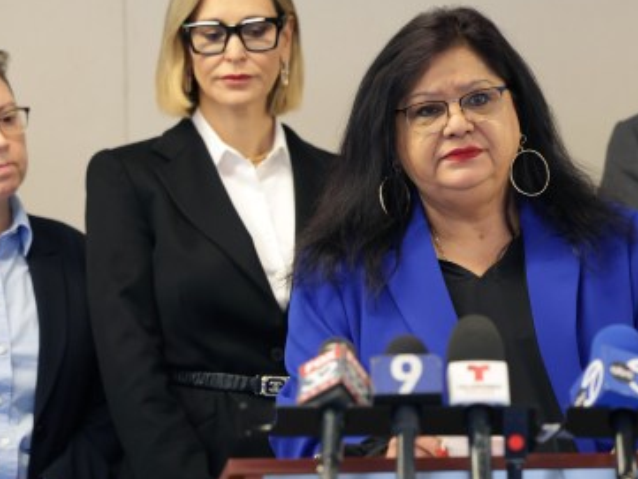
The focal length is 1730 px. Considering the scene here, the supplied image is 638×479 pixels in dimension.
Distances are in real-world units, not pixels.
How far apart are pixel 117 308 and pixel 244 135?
1.79 ft

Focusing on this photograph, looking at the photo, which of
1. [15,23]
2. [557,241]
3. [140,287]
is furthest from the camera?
[15,23]

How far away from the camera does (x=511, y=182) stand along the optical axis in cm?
332

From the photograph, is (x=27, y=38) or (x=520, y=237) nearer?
(x=520, y=237)

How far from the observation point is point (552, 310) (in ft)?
10.1

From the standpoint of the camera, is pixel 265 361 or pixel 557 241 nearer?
pixel 557 241

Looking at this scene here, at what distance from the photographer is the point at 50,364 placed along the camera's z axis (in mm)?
3822

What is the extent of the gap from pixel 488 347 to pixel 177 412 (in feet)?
4.83

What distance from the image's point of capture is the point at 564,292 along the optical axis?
3097 millimetres

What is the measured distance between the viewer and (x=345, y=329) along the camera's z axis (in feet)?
10.2

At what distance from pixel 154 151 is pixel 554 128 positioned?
1.04 m

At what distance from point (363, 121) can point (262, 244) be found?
662mm

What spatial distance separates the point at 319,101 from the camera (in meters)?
5.41

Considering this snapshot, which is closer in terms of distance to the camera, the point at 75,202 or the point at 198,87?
the point at 198,87

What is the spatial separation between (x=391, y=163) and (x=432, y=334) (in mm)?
401

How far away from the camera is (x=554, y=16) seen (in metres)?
5.50

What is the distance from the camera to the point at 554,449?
2691 millimetres

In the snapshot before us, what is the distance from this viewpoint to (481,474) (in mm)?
2206

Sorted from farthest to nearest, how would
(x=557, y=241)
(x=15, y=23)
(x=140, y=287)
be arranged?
1. (x=15, y=23)
2. (x=140, y=287)
3. (x=557, y=241)

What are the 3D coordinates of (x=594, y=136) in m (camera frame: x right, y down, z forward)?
(0.88, -0.33, 5.49)

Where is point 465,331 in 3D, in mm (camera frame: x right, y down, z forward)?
(195, 122, 2293)

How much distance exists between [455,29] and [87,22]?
7.56 ft

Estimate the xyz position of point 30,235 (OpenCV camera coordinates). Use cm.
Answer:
(-66, -1, 396)
